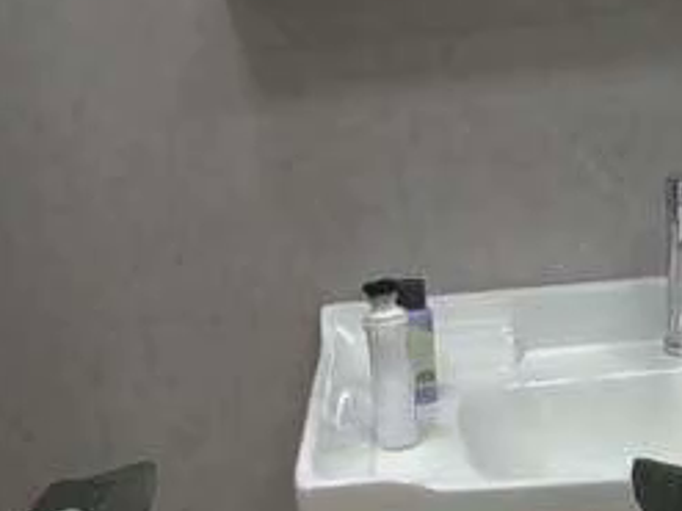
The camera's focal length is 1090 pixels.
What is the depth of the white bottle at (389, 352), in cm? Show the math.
True size: about 14.6 cm
Edges: (383, 280), (397, 448)
Size in the image = sqrt((397 - 383)^2 + (448 - 280)^2) = 169 px
Distance from the camera = focal length * true size / size in the image = 1090 * 14.6 / 169 = 94.2 cm
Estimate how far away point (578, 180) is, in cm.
119.6
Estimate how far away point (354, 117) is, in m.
1.191
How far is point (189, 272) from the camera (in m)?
1.225
